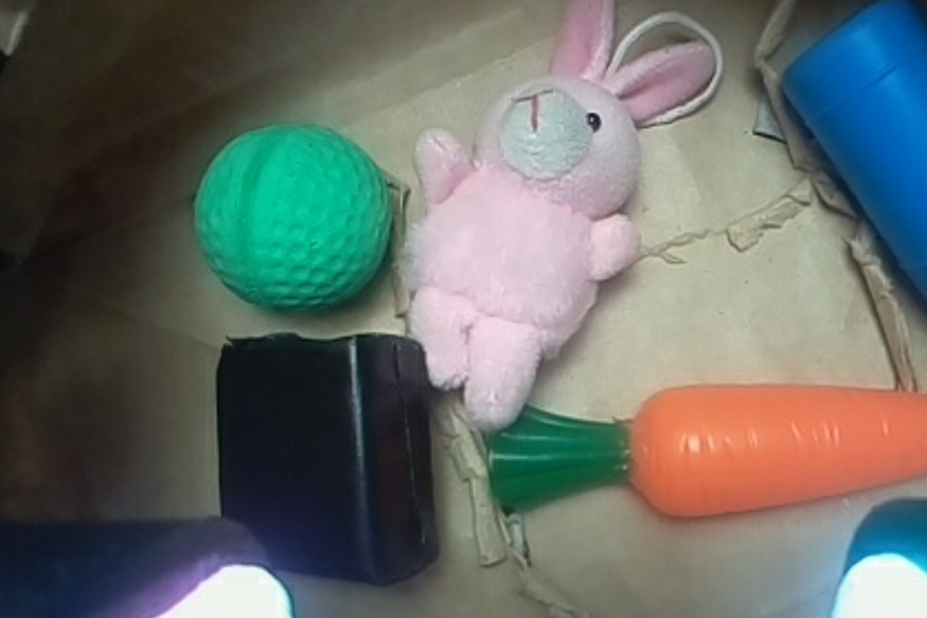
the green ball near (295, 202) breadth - 40 mm.
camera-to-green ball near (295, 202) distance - 146 mm.
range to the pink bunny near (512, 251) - 155 mm.
